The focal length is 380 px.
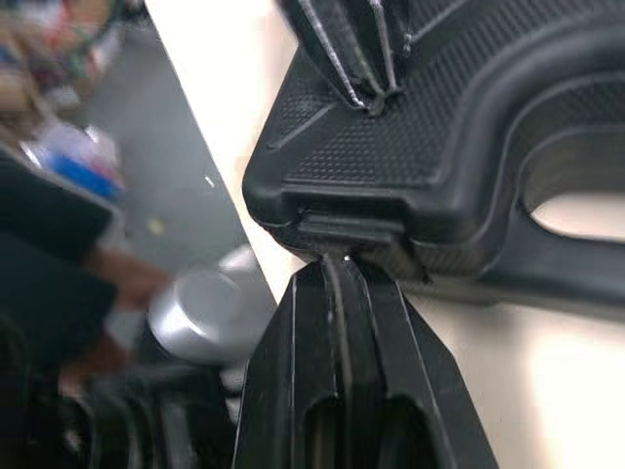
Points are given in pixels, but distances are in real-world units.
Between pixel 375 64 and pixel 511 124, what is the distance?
1.14 inches

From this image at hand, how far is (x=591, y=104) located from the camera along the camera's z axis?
0.068 metres

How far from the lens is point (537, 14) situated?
0.068 meters

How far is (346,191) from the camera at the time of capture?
80mm

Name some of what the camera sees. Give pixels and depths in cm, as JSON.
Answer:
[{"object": "latch", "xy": [348, 230], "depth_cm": 8.5}]

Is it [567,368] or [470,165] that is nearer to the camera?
[470,165]

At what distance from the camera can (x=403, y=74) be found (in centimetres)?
7.9

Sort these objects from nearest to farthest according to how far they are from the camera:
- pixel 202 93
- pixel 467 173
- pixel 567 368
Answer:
pixel 467 173 < pixel 567 368 < pixel 202 93

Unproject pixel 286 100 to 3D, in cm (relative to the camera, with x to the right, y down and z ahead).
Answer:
(-0.7, -3.8, 10.8)

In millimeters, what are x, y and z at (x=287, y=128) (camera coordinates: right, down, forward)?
(-7, -28, 101)

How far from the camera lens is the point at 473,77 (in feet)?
0.230

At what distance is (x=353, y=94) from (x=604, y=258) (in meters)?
0.058

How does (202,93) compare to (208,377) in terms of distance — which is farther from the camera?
(208,377)

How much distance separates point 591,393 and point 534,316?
0.020 meters

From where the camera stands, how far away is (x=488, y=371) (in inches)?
3.82

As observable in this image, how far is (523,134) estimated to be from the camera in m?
0.071

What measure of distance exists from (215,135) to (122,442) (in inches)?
7.66

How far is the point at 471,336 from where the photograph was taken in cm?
10.2
